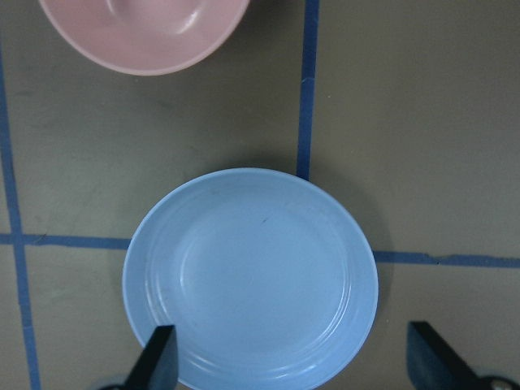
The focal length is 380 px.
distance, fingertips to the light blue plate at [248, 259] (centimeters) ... 13.9
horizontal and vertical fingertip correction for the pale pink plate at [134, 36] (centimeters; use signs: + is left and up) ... (+9.6, +15.1)
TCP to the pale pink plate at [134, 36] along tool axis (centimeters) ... 10.6
